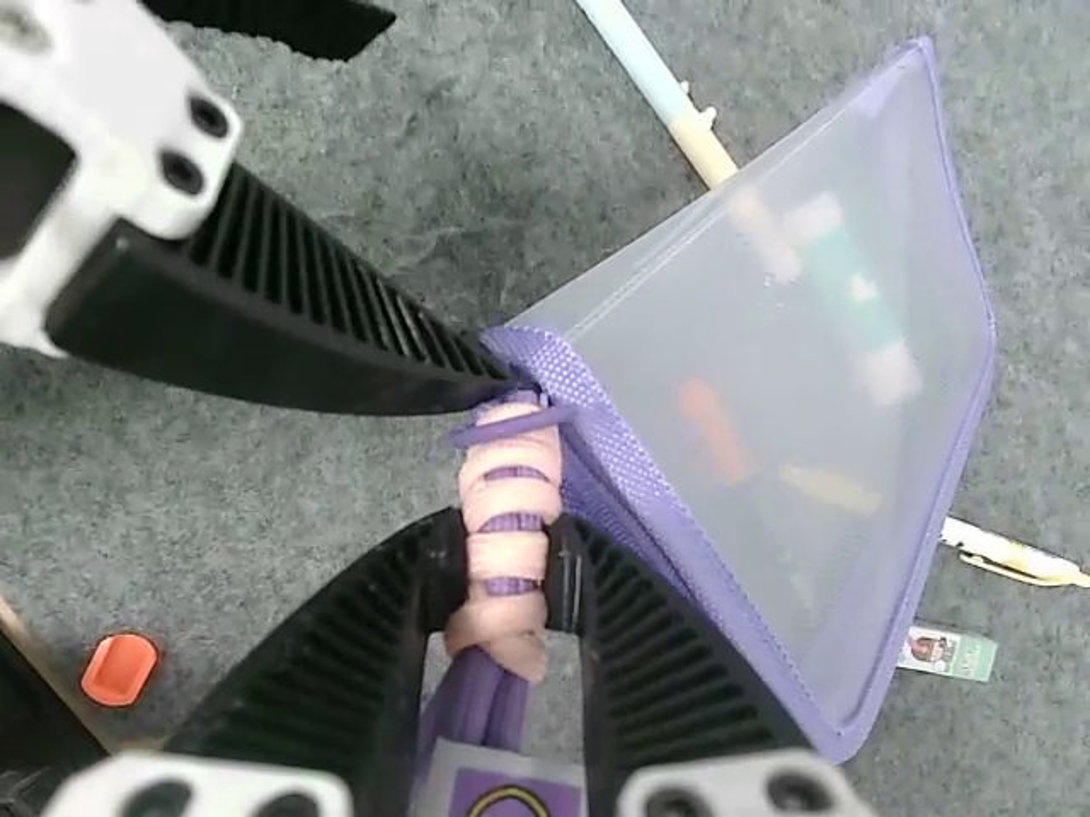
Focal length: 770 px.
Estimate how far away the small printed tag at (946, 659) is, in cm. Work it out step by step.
True span ≈ 1.6 cm
Endpoints: (943, 676), (952, 632)
Apparent span = √((952 - 943)² + (676 - 632)²) = 45 px
Depth = focal length · true span / apparent span = 770 · 1.6 / 45 = 27.4 cm
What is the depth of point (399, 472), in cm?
26.5
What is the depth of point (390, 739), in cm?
8.7
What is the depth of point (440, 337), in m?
0.124
